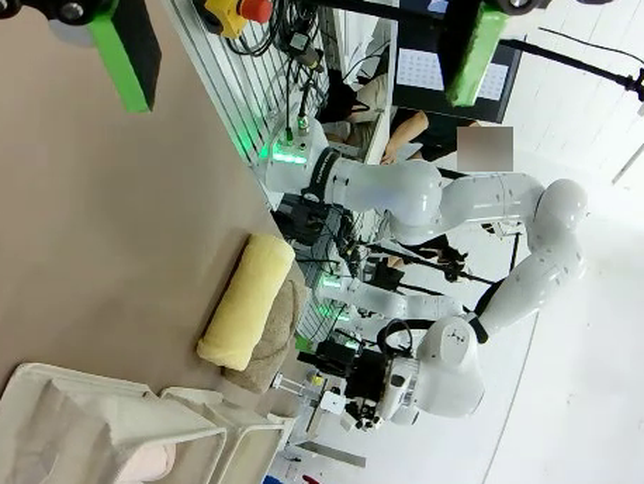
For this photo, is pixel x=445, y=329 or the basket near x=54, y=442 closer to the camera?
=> the basket near x=54, y=442
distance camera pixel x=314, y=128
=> Looks like 45.5 in.
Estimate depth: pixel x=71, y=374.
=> The depth is 16.9 in.
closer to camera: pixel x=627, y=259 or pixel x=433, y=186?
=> Pixel x=433, y=186 is closest.
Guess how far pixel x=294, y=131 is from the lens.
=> 44.6 in, roughly.
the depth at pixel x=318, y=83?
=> Approximately 51.0 in.
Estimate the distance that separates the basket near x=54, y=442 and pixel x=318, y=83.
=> Looks like 44.3 in.
